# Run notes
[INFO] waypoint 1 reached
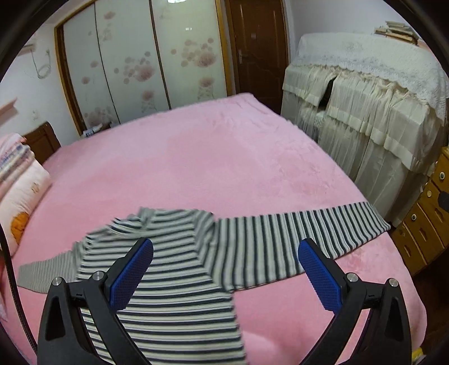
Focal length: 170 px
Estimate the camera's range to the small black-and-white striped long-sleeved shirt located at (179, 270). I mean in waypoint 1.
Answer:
0.310 m
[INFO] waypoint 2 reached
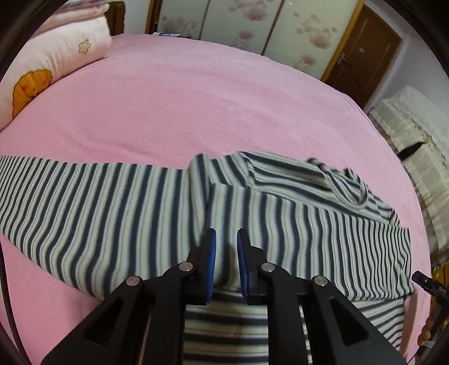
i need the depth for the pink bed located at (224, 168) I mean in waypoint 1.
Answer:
0.541 m
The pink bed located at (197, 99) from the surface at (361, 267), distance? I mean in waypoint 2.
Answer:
0.389 m
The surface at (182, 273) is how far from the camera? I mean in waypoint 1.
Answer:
0.305 m
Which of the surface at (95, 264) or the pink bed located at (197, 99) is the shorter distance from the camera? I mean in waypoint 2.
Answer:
the surface at (95, 264)
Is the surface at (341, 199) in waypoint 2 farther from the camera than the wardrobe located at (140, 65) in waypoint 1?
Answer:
no
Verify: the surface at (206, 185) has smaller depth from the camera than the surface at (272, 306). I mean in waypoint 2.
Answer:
no
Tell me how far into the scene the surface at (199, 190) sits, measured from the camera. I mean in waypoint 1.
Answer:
0.480 m
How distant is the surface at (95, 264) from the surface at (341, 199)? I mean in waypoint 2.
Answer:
0.294 m
